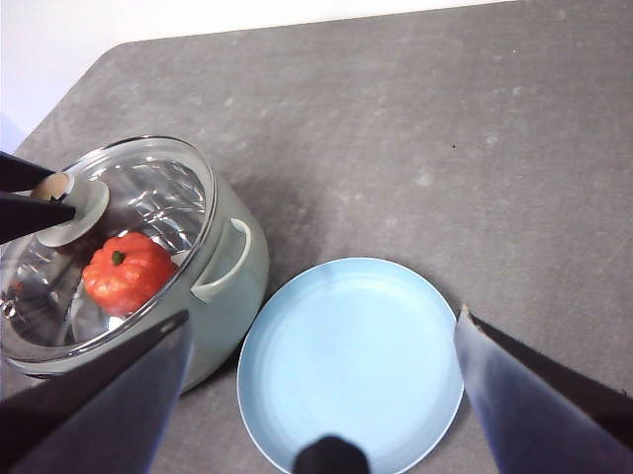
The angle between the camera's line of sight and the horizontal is 50°.
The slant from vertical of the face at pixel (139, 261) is 64°.
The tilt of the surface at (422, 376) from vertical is 88°.
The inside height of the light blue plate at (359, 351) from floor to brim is 0.02 metres.
